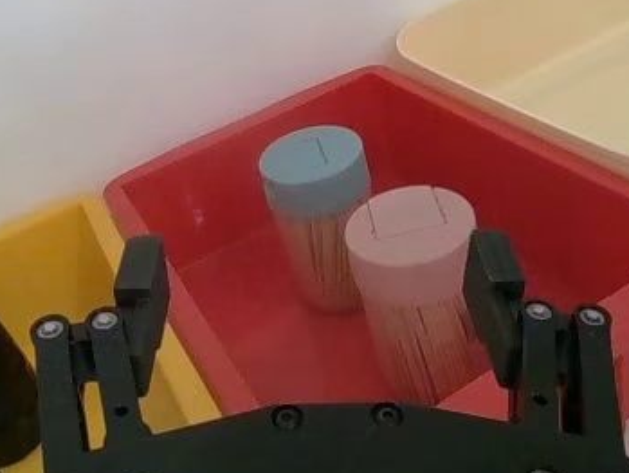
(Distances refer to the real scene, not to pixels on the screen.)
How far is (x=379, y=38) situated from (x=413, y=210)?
20.9 cm

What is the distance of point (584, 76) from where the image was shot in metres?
0.497

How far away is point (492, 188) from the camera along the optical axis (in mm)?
355

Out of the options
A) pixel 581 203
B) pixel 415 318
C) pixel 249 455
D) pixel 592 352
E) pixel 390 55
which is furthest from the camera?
pixel 390 55

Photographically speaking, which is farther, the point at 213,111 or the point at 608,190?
the point at 213,111

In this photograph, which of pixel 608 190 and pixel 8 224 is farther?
pixel 8 224

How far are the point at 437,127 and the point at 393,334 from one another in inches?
5.60

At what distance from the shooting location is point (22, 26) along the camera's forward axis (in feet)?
1.154

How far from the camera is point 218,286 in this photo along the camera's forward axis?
405 millimetres

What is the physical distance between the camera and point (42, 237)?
37.7cm

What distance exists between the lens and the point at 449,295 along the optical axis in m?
0.260

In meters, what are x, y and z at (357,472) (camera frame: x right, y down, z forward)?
(0.006, 0.035, 0.108)

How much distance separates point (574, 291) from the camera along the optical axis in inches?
13.01

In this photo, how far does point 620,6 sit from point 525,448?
0.498 metres

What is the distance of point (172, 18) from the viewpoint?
15.13 inches

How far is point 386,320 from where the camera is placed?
27.5 cm

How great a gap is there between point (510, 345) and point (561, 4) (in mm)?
417

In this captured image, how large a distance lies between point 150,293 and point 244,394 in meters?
0.092

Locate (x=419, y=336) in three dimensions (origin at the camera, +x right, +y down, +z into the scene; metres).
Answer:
(0.040, 0.037, 0.273)

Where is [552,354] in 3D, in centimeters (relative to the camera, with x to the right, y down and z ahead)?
(4.8, 2.3, 14.4)

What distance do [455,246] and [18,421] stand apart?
21.7 cm

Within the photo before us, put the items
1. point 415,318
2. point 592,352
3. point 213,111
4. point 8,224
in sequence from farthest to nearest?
point 213,111
point 8,224
point 415,318
point 592,352

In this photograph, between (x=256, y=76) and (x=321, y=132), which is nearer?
(x=321, y=132)
